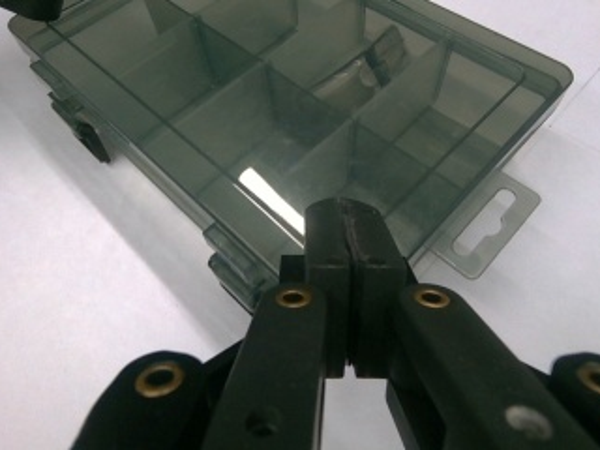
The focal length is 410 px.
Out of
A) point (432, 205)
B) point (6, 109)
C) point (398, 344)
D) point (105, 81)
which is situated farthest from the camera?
point (6, 109)

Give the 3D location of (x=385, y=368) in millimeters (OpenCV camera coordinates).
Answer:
(18, 30, 85)

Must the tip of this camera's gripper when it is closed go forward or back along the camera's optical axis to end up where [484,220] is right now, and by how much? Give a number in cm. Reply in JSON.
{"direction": "forward", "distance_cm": 2.9}

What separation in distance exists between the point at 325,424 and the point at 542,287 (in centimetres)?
9.9

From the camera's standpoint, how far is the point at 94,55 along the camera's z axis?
184mm

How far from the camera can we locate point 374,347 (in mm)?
85

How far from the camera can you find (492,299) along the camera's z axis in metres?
0.157

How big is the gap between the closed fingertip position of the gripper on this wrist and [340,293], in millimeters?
30

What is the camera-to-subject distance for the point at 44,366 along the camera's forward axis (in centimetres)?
15.7

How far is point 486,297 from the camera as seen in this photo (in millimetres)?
158

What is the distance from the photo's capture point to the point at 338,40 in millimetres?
196

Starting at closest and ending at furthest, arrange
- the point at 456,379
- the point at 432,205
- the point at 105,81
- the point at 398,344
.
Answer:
the point at 456,379
the point at 398,344
the point at 432,205
the point at 105,81

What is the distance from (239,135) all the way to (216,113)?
0.021 metres

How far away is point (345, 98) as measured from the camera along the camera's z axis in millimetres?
161

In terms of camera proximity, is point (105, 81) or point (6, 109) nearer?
point (105, 81)

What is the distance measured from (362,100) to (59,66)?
130 mm

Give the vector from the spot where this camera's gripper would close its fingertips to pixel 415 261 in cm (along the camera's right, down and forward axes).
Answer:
(2.5, 0.5, 1.3)

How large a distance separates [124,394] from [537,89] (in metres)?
0.165

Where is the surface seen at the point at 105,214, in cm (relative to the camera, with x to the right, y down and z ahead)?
(-9.0, -0.5, 18.9)

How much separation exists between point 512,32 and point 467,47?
87mm

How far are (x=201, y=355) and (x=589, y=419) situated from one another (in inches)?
5.07

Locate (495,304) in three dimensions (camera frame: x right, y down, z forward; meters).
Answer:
(0.076, 0.031, 0.156)

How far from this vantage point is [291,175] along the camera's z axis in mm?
142

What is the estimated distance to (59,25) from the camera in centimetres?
19.0

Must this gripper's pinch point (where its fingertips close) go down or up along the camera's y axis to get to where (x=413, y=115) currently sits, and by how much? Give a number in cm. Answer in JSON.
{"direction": "up", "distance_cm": 5.9}

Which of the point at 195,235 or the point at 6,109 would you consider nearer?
the point at 195,235

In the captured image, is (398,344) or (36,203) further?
(36,203)
